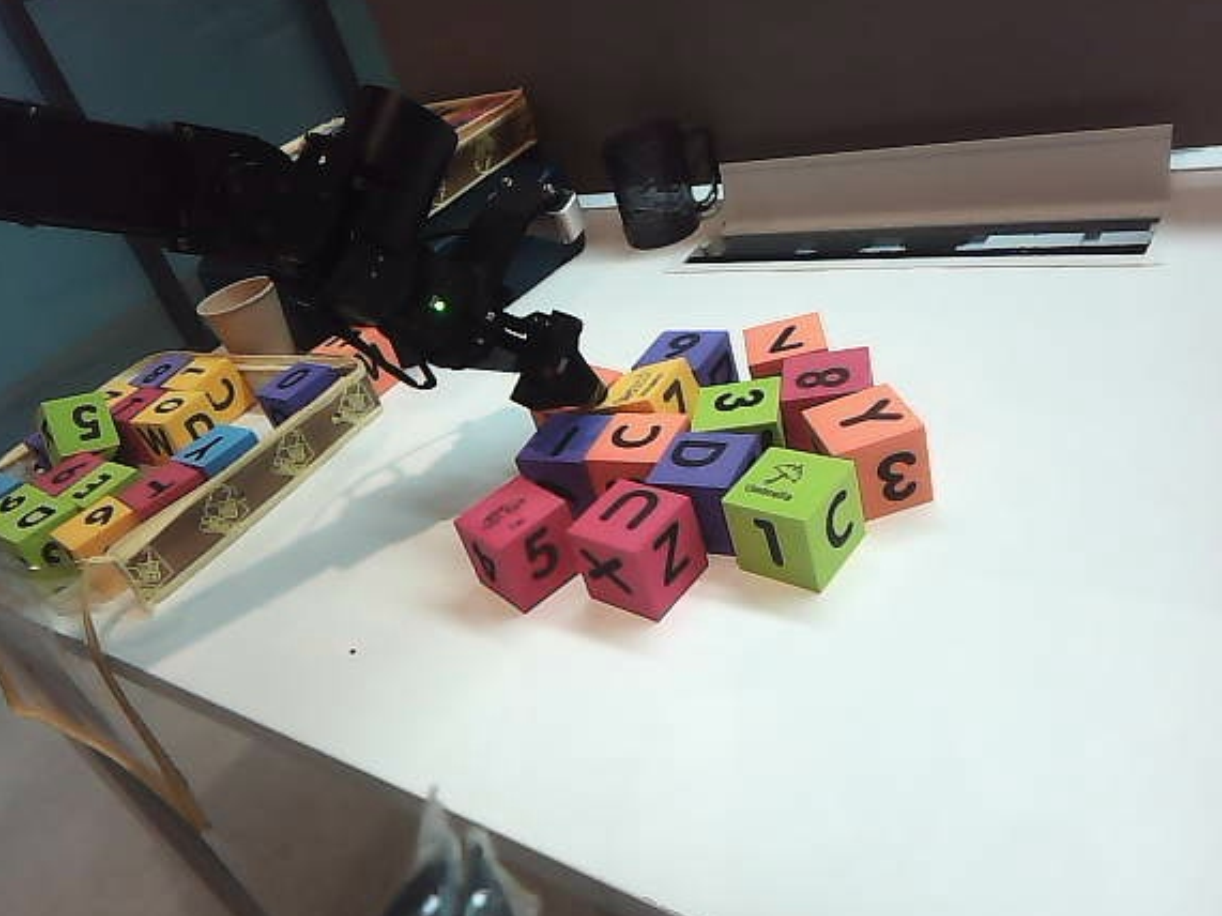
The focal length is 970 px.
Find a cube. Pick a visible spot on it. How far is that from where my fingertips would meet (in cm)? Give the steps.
Where the fingertips would meet: at (458, 859), depth ≈ 9.6 cm
Cube: at (634, 542), depth ≈ 50.7 cm
Forward = object depth − fingertip depth = 50.7 − 9.6 = 41.1 cm
Right of the fingertips ≈ 5.3 cm
Down from the fingertips ≈ -0.5 cm
Distance = √(forward² + right² + down²) = √(41.1² + 5.3² + (-0.5)²) = 41.4 cm
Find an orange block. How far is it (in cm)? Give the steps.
Location: (867, 429)
Edges: (848, 396), (913, 504)
Size in the image = √((913 − 848)² + (504 − 396)²) = 126 px
Actual size ≈ 6.9 cm
Depth = focal length × actual size ÷ size in the image = 970 × 6.9 ÷ 126 = 53.1 cm
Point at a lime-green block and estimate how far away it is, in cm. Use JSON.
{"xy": [797, 521], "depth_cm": 48.6}
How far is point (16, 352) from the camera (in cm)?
271.2
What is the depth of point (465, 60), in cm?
106.0
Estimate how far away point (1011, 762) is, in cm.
39.6
